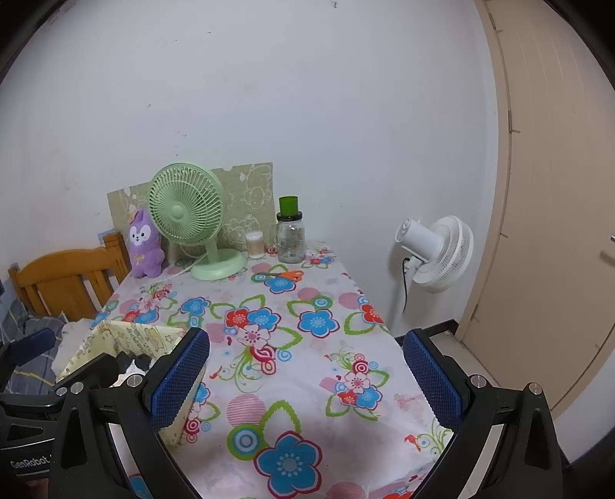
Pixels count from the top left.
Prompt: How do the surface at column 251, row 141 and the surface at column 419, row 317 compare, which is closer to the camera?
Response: surface at column 251, row 141

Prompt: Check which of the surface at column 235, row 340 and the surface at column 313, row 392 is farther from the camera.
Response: surface at column 235, row 340

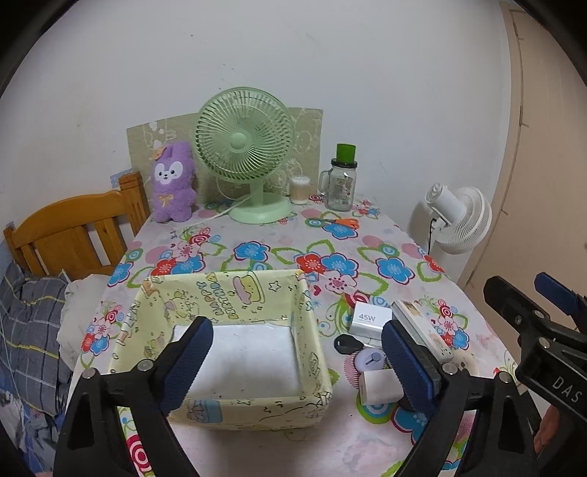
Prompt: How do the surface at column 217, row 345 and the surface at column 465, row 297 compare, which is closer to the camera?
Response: surface at column 217, row 345

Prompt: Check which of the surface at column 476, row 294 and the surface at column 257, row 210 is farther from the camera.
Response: surface at column 476, row 294

